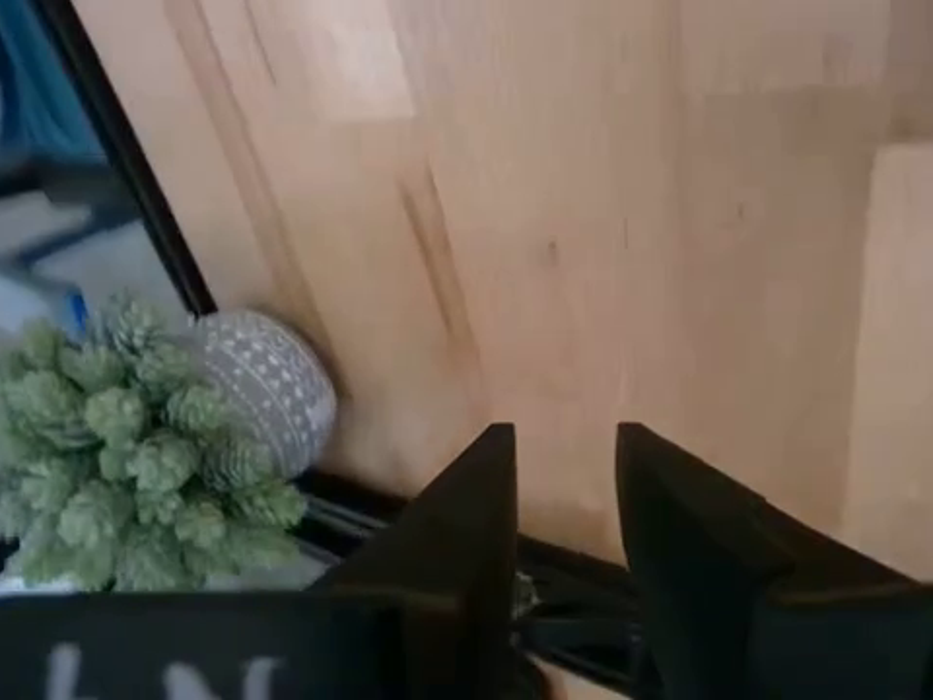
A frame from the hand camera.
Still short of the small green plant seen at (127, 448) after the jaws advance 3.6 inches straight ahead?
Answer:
yep
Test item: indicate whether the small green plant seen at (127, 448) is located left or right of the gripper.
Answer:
left
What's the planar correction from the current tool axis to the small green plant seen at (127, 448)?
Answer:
left 6.4 inches and down 2.6 inches
